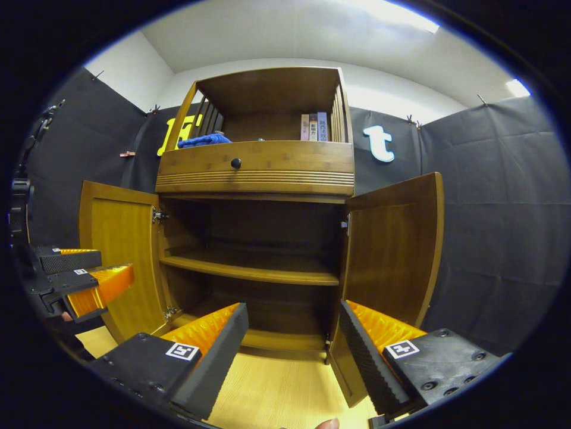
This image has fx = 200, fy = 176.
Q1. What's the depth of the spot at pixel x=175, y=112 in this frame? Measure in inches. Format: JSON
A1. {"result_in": 36.2}

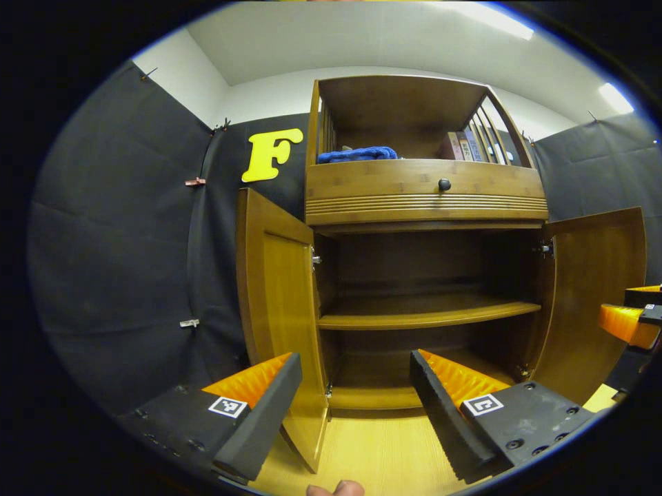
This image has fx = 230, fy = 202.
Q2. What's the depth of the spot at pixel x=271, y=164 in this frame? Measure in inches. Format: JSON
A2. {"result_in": 37.2}

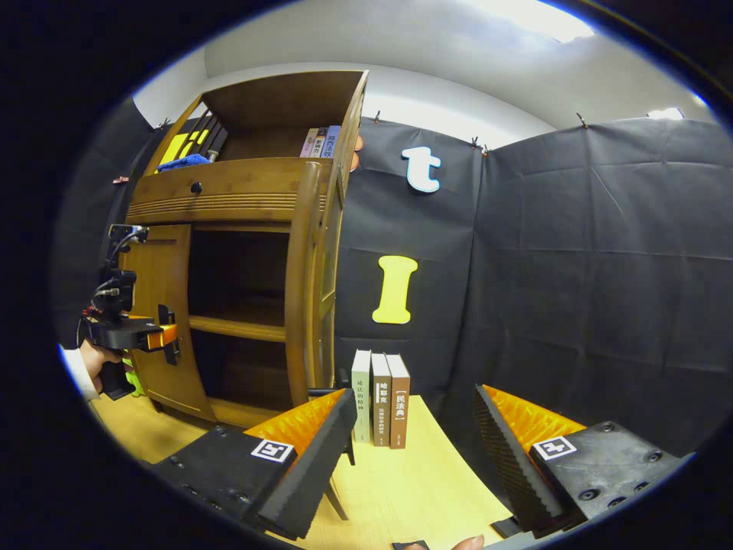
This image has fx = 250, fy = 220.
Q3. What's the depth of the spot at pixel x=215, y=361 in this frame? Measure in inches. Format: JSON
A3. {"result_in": 30.6}

